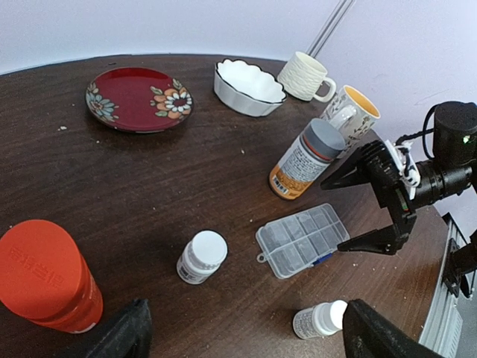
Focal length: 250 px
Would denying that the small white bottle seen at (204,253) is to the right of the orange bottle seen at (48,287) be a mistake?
Yes.

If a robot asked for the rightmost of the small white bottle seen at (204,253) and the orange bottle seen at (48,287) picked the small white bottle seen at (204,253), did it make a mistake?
No.

